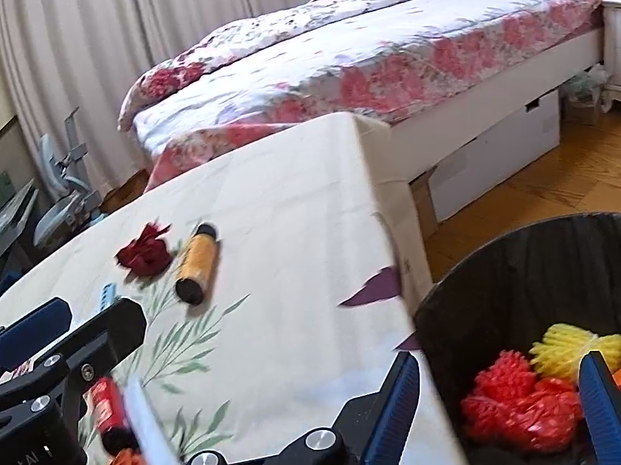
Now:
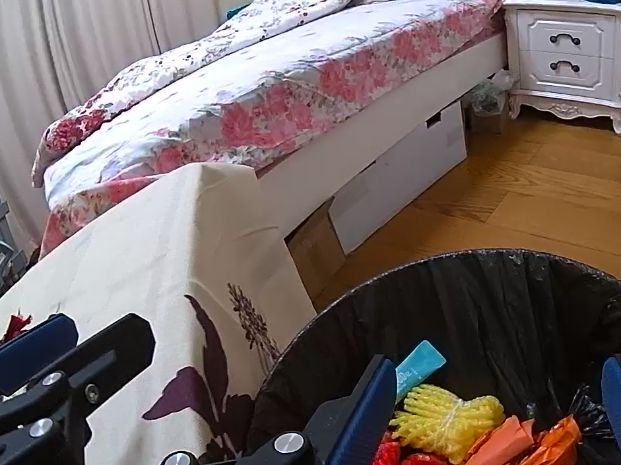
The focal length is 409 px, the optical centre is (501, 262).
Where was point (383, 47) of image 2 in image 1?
[492, 31]
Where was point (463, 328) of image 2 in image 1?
[594, 276]
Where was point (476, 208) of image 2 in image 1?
[567, 193]
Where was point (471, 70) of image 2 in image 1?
[569, 61]
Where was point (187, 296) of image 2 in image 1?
[376, 214]
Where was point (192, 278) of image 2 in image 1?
[375, 202]
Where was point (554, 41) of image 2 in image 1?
out of view
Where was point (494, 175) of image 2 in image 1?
[585, 164]
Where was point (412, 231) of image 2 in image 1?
[504, 208]
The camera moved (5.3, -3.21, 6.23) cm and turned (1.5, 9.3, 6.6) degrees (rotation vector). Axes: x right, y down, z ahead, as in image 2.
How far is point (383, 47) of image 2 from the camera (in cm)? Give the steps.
In image 1: (492, 31)
Lens distortion: too large to triangulate
Depth by eye ~ 94.0 cm
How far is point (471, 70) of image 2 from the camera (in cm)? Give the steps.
In image 1: (569, 61)
Lens distortion: too large to triangulate
Depth by eye ~ 137.7 cm
